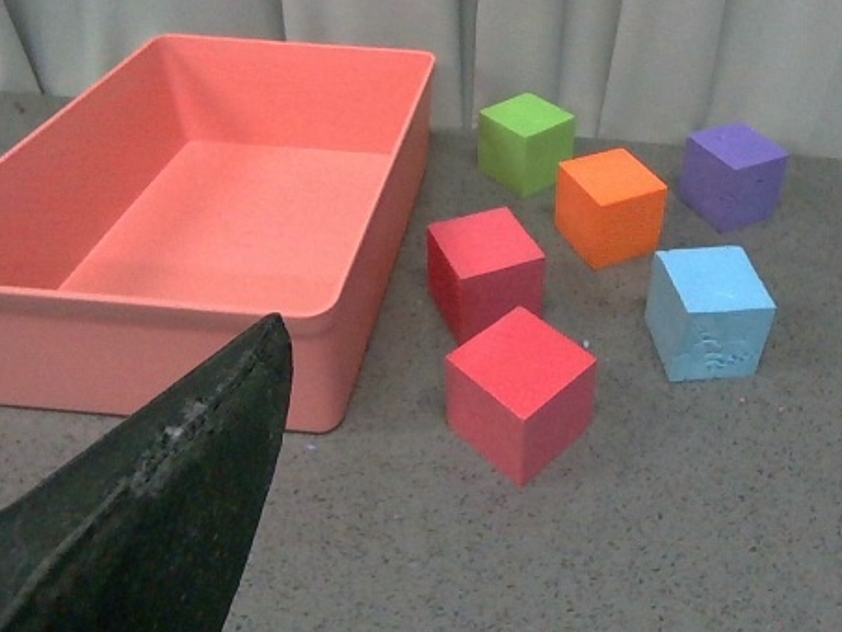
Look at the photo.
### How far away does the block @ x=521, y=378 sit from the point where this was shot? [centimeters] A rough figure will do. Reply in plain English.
The distance from the camera to the block @ x=521, y=378 is 39 cm.

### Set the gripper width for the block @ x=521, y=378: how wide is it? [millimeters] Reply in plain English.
A grasp on the block @ x=521, y=378 requires a jaw opening of about 80 mm.

